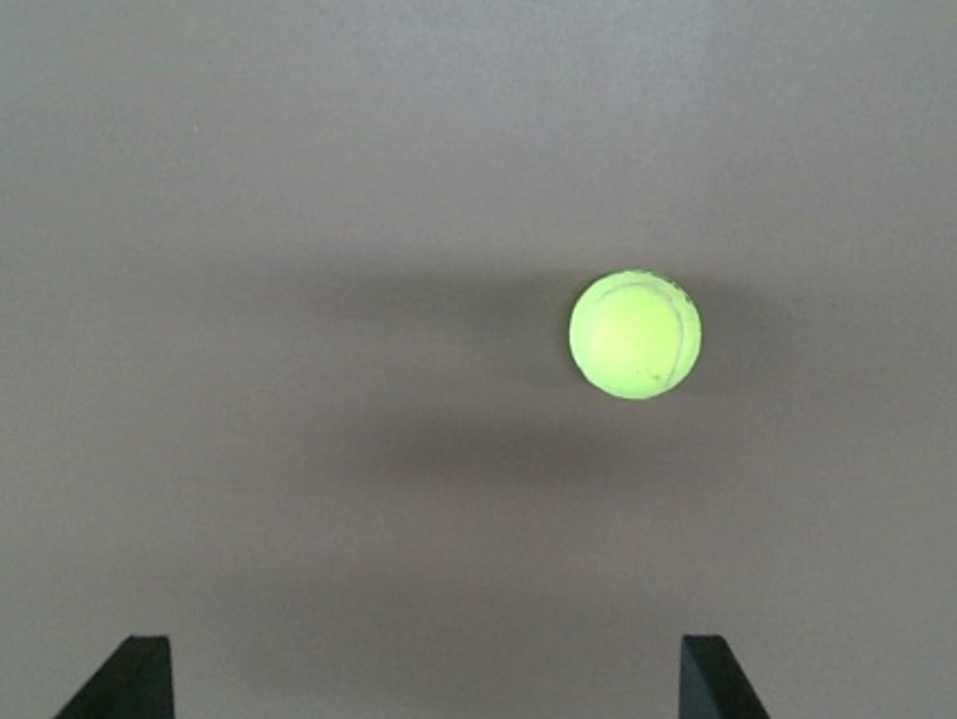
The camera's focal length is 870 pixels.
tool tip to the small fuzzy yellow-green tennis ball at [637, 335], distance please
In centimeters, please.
27.6 centimeters away.
